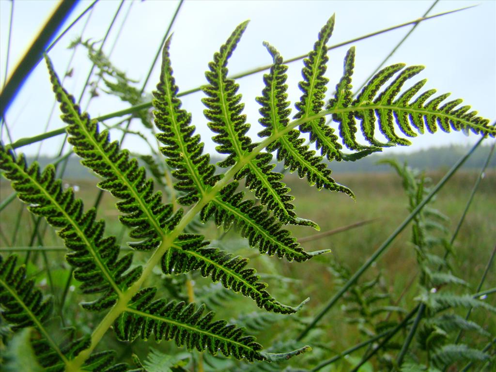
**Distance between the thin green stem seen at (387, 241) and the curved fern tip seen at (285, 354) please
[m] Leave out the unit.**
0.115

**Which is at a greater distance from the camera, the curved fern tip seen at (285, 354) or the thin green stem seen at (387, 241)?**
thin green stem

**How far is pixel (268, 220) from me, looking through this camera (m)? Leave out the unit.**
0.136

